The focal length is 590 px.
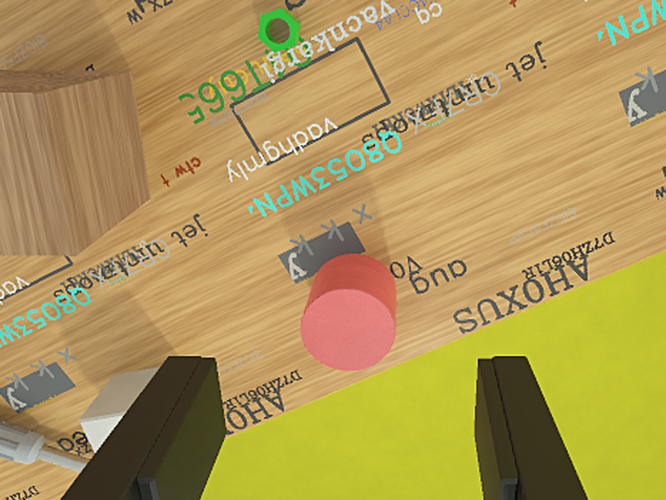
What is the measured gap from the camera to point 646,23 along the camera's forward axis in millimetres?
239

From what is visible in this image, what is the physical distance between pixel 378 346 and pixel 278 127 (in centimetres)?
11.2

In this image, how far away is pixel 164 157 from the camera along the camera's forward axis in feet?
0.947

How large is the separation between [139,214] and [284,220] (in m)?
0.071

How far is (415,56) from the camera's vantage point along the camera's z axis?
0.842 ft

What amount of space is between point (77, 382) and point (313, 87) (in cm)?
21.1

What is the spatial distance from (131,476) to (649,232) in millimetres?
272

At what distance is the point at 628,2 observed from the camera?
0.778ft

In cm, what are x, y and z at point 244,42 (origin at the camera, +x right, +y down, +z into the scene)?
(-3.9, -9.2, 26.3)

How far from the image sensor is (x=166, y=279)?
31.5 centimetres

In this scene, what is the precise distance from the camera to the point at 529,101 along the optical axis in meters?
0.258

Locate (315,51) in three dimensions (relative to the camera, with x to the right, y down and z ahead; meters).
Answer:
(-0.007, -0.089, 0.261)

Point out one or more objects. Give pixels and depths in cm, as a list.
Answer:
- cylinder [350, 314]: 26.6 cm
- nut [265, 30]: 25.3 cm
- block [17, 160]: 22.1 cm

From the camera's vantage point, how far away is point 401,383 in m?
1.299

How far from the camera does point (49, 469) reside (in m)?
0.373
